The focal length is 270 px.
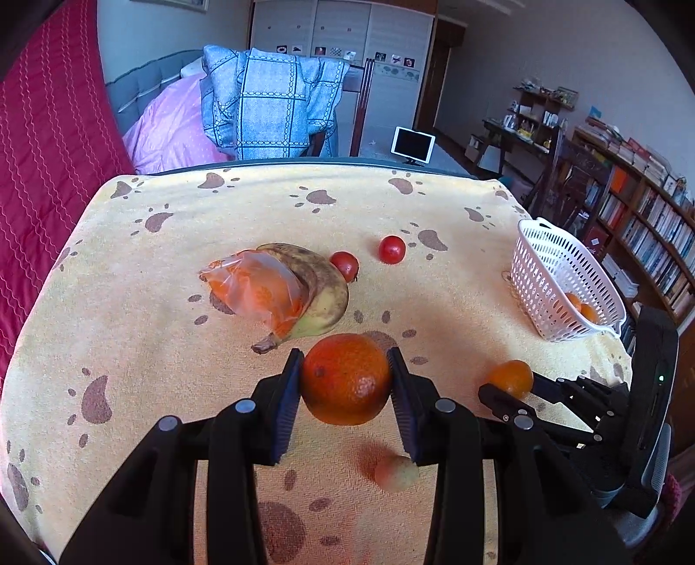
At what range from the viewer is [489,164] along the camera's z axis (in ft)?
8.980

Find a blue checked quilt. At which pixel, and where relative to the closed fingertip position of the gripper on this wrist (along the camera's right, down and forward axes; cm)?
(269,108), offset (-17.9, -45.8, 38.5)

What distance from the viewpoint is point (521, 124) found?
6.810ft

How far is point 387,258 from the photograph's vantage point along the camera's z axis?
276 millimetres

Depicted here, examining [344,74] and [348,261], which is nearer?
[348,261]

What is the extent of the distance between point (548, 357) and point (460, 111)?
4782mm

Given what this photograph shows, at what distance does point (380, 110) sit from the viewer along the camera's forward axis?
304.2 centimetres

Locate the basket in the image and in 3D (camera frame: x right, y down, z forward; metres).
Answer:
[561, 278], at (0.321, -0.013, 0.301)

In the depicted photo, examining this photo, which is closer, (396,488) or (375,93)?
(396,488)

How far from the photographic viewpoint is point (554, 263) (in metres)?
0.305

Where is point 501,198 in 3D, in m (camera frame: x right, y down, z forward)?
(0.314, -0.179, 0.452)

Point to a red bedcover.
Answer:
[48, 144]

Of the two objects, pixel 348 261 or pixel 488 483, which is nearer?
pixel 488 483

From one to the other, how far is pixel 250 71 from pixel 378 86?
324.4cm

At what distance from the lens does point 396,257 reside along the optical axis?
275mm

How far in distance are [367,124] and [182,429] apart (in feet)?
12.731

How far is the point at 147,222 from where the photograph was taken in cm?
27.1

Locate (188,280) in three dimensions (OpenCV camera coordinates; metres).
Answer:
(-0.154, -0.006, 0.230)

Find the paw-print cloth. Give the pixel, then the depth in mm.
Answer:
(174,368), 172 mm

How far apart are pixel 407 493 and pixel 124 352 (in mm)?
247

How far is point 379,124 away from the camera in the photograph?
3.194m
